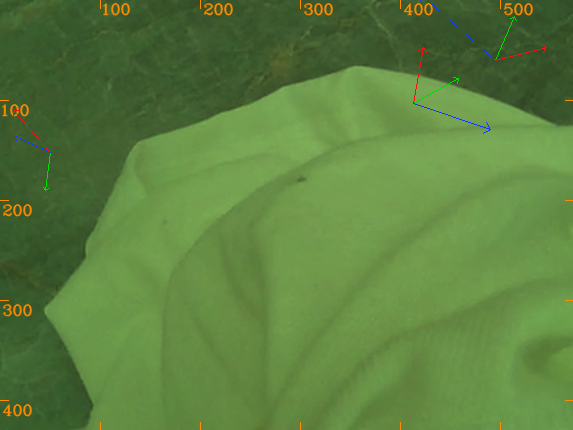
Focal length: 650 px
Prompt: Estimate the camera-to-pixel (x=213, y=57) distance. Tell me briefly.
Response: From where the picture was taken, pixel (x=213, y=57) is about 30.8 cm away.

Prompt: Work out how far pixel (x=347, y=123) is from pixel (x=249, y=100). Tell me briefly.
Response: The vector from pixel (x=347, y=123) to pixel (x=249, y=100) has a length of 5.3 cm.

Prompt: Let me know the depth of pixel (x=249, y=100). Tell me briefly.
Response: The depth of pixel (x=249, y=100) is 30.2 cm.

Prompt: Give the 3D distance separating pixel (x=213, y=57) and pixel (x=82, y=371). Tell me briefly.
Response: From pixel (x=213, y=57) to pixel (x=82, y=371) it is 15.5 cm.

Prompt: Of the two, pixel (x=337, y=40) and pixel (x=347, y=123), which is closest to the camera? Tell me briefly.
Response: In the depth comparison of pixel (x=337, y=40) and pixel (x=347, y=123), the closer one is pixel (x=347, y=123).

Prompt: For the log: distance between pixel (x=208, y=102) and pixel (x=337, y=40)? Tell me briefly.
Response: The straight-line distance between pixel (x=208, y=102) and pixel (x=337, y=40) is 7.6 cm.

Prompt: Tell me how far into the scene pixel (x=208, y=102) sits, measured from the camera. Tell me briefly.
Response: Measured from the camera, pixel (x=208, y=102) is 29.8 cm away.

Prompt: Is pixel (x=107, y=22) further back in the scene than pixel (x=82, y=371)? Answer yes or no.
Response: yes

